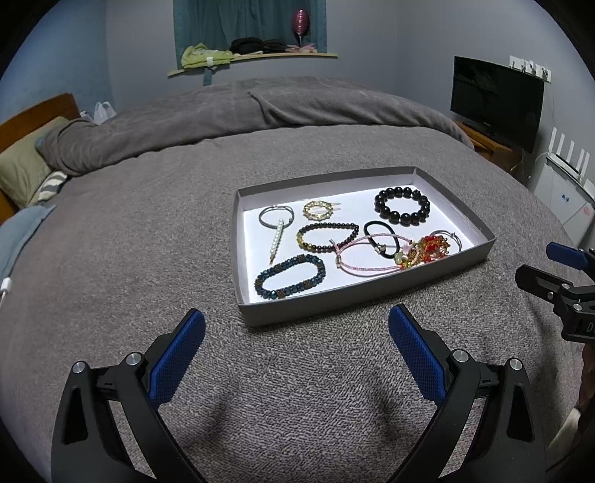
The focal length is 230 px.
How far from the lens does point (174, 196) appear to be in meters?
0.375

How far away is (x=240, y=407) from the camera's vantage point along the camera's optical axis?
5.28 inches

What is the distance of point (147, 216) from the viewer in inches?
13.27

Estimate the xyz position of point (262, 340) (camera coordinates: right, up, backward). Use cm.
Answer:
(-2.9, -7.9, -17.8)

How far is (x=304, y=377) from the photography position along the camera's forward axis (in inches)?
5.96

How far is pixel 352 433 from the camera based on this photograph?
11.6 cm

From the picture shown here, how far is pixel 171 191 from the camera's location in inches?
15.43

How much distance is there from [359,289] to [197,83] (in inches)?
90.86

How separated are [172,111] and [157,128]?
0.584 feet

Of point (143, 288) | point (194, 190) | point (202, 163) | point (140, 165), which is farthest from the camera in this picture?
point (140, 165)

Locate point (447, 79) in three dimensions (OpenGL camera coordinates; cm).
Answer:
(123.3, 136.5, -119.4)

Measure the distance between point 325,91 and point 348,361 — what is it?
2.567 ft

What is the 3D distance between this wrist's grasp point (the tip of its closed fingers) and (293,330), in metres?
0.063

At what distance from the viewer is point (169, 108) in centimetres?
78.8

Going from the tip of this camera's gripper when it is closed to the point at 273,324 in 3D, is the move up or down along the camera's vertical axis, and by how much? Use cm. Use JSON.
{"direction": "down", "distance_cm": 3.3}

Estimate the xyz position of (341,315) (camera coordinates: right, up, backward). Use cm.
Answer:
(3.8, -6.0, -18.8)

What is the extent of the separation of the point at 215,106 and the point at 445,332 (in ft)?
2.687

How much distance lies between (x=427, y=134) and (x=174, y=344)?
2.651 ft

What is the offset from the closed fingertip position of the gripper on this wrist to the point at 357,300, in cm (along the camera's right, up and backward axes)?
(5.1, -1.2, -5.6)

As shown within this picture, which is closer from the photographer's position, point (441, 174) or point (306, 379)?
point (306, 379)

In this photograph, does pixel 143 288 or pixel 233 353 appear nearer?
pixel 233 353

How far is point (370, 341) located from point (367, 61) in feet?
8.483

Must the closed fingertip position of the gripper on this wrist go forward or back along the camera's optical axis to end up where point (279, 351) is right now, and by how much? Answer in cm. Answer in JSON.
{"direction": "forward", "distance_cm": 3.8}

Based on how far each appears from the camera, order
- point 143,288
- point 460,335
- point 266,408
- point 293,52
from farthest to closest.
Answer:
1. point 293,52
2. point 143,288
3. point 460,335
4. point 266,408

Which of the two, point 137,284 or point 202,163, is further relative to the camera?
point 202,163

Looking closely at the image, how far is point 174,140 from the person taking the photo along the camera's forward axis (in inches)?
24.15

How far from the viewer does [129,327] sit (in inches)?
7.21
